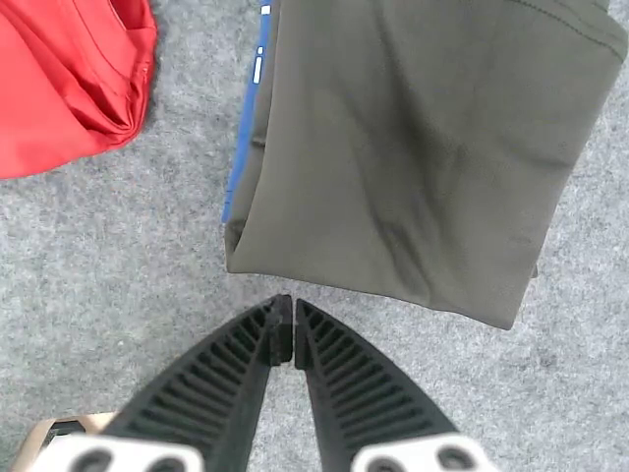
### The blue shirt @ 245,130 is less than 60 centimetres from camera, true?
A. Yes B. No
A. Yes

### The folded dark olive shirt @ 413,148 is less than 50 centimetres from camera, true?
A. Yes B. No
A. Yes

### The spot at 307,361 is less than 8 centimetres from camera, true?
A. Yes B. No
B. No

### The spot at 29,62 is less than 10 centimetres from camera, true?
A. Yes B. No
B. No

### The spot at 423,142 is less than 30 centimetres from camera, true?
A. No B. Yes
B. Yes

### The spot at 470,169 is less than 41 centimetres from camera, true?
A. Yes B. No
A. Yes

